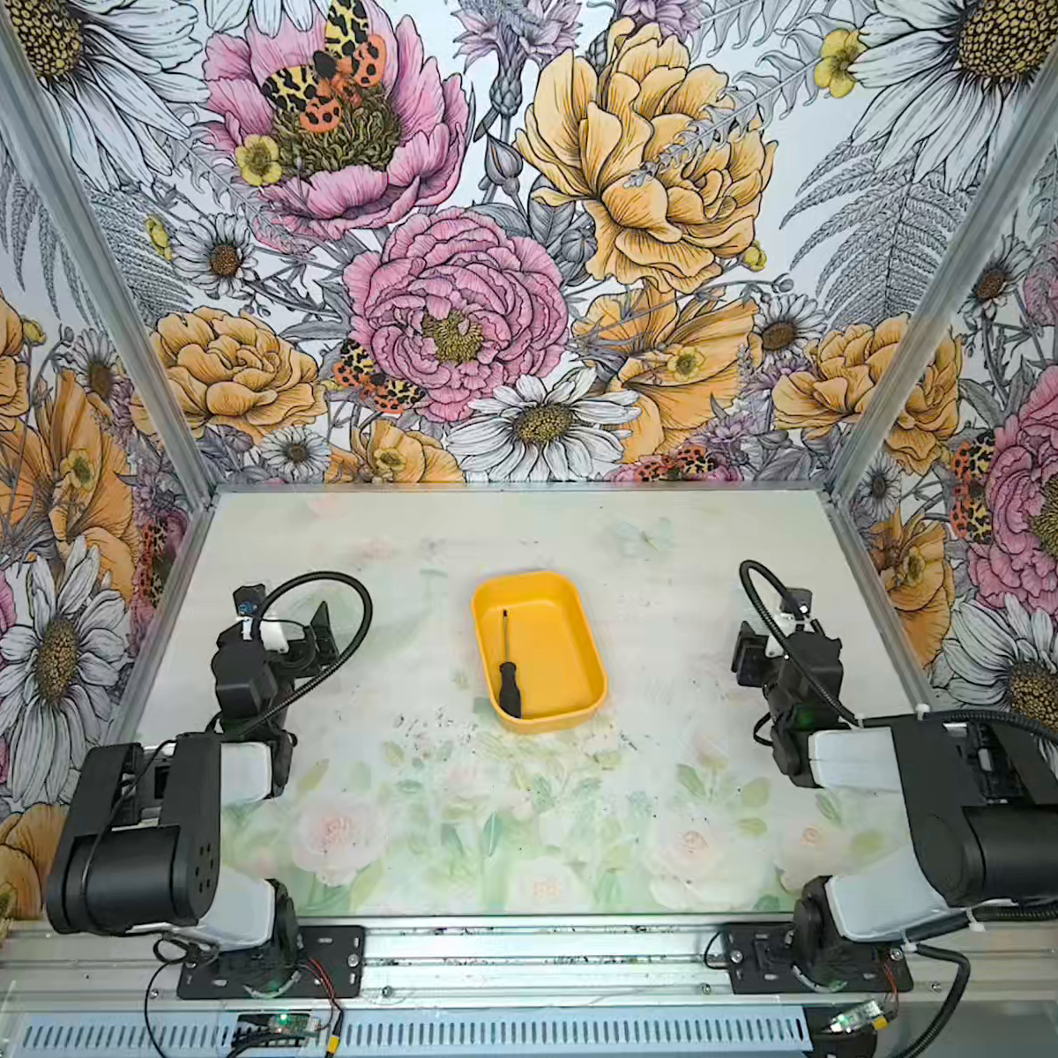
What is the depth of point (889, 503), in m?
1.143
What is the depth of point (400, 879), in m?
0.815
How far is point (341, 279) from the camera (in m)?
0.972
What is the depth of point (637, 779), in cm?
89.7
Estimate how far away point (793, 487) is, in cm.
128.4
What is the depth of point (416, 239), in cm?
93.3
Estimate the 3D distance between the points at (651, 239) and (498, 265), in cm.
21.7
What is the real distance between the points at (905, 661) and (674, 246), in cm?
73.1
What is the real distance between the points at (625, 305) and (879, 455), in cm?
53.9
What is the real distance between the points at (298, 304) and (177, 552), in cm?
50.4
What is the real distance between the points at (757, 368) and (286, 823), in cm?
97.9
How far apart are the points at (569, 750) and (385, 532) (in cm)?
49.3
